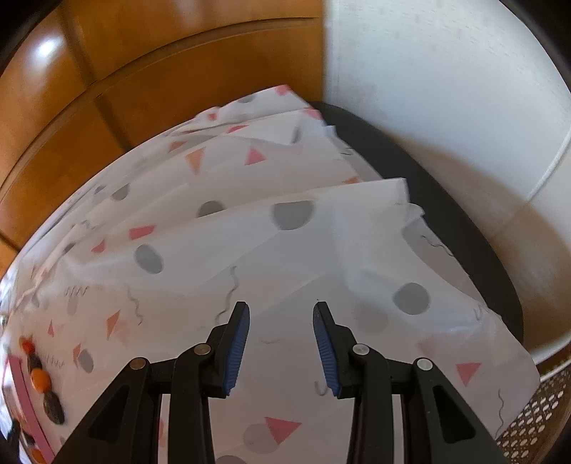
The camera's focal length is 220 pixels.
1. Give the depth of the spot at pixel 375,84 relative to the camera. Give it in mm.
258 mm
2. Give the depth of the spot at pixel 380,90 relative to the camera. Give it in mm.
258 mm
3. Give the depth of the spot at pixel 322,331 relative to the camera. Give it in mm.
96 mm
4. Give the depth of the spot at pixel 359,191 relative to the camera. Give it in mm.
153 mm
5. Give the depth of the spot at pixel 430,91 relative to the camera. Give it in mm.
182 mm
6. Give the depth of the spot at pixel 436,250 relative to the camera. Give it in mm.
188 mm
